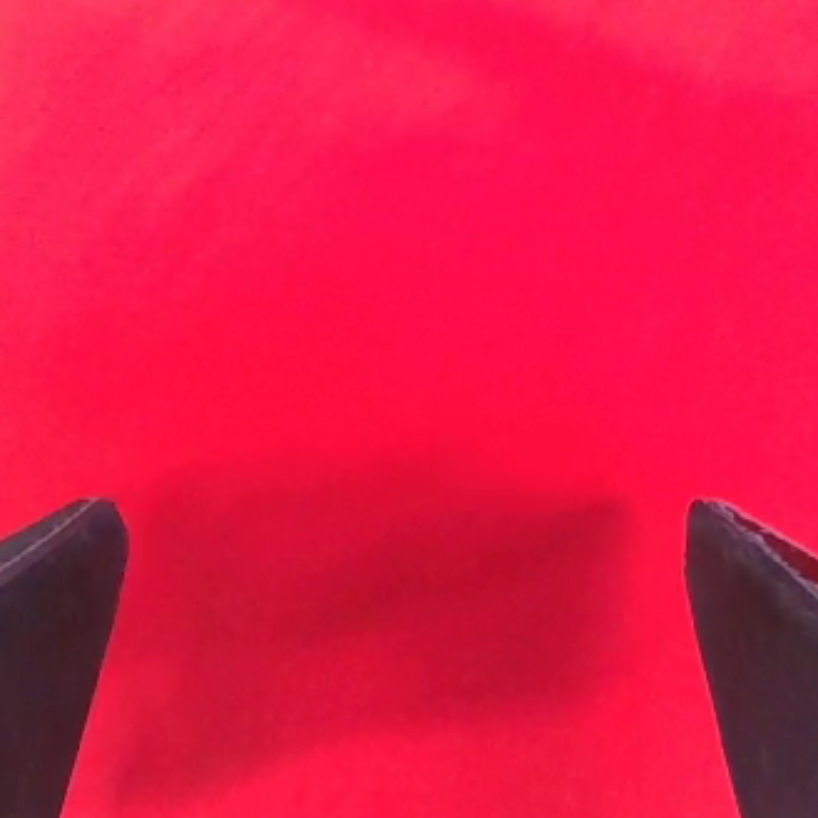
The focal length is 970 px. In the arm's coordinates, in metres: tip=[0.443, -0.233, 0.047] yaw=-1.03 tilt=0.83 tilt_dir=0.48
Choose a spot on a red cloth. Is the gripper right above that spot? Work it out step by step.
Red cloth: at (451, 165)
Where the gripper would land: (397, 498)
Gap right in the picture ≈ 0.009 m
Gap up in the picture ≈ 0.058 m
Picture right, in the arm's axes = (cos(yaw), sin(yaw)) = (cos(-1.03), sin(-1.03)) = (0.515, -0.857)
Picture up, in the arm's axes = (-sin(yaw), cos(yaw)) = (0.857, 0.515)
Move = gap right × picture right + gap up × picture up = 0.009 × (0.515, -0.857) + 0.058 × (0.857, 0.515) = (0.054, 0.022) m
Goal = tip + move = (0.443, -0.233) + (0.054, 0.022) = (0.497, -0.211) m
Distance to move = √(0.054² + 0.022²) = 0.058 m
Lined up (within 0.02 m)? 0.058 ≥ 0.02, so no
